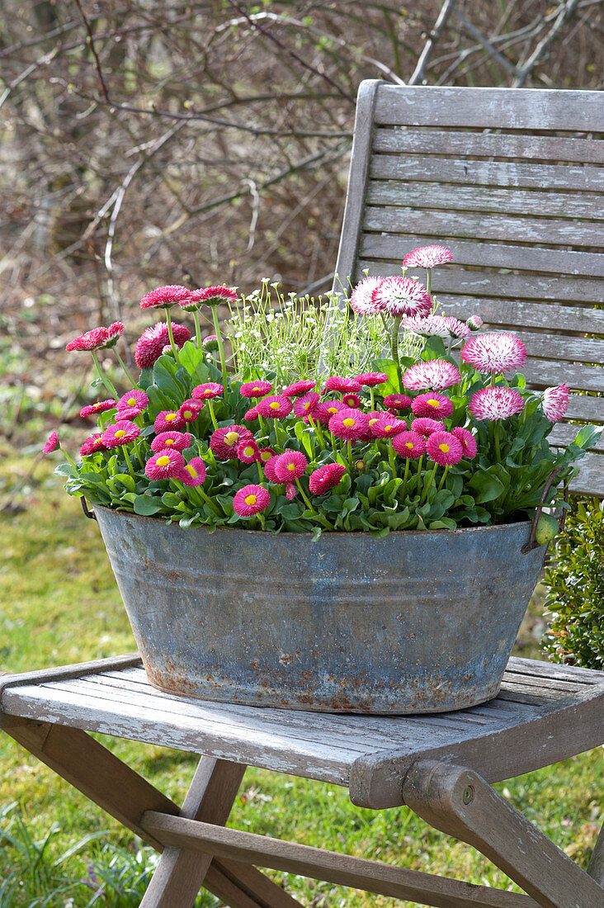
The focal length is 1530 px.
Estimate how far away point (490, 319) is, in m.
1.76
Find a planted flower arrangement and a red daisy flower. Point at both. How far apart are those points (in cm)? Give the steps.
Planted flower arrangement: pixel (322, 497), depth: about 131.8 cm
Red daisy flower: pixel (494, 352), depth: about 136.6 cm
Offset in the image plane: about 20.1 cm
Depth offset = 136.6 - 131.8 = 4.8 cm
Straight-line distance = sqrt(offset in the image plane^2 + depth offset^2) = sqrt(20.1^2 + 4.8^2) = 20.7 cm
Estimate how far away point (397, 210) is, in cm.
182.4
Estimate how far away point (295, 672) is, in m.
1.33
